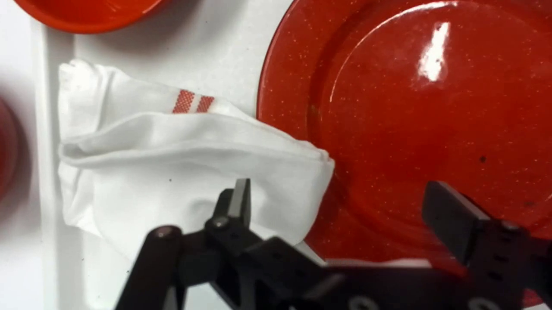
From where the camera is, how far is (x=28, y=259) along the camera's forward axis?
277 mm

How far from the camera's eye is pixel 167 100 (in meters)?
0.219

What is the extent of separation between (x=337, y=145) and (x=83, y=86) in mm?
178

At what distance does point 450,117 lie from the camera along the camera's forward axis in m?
0.217

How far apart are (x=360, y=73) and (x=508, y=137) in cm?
10.7

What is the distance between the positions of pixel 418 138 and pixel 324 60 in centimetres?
8.5

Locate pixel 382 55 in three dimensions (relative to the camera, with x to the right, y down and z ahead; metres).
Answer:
(0.074, -0.070, 0.222)

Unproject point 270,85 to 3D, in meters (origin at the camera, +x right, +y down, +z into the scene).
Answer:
(-0.004, -0.048, 0.214)

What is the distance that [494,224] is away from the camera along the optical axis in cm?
11.9

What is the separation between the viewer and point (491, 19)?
8.30 inches

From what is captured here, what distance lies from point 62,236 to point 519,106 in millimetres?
345

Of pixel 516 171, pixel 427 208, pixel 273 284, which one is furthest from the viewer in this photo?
pixel 516 171

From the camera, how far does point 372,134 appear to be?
22.5 cm

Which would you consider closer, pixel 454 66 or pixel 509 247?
pixel 509 247

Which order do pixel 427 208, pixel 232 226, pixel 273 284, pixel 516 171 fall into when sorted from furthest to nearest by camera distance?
pixel 516 171 > pixel 427 208 > pixel 232 226 > pixel 273 284

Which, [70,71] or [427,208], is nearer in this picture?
[427,208]

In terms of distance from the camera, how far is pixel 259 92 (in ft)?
0.704

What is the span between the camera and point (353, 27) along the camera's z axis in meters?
0.218

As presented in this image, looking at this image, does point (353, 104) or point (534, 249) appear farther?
point (353, 104)

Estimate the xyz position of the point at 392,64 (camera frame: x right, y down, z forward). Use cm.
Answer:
(8.1, -6.4, 22.1)

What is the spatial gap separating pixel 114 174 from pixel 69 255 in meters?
0.095

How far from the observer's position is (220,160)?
0.198 metres

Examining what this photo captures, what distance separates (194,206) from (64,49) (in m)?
0.171
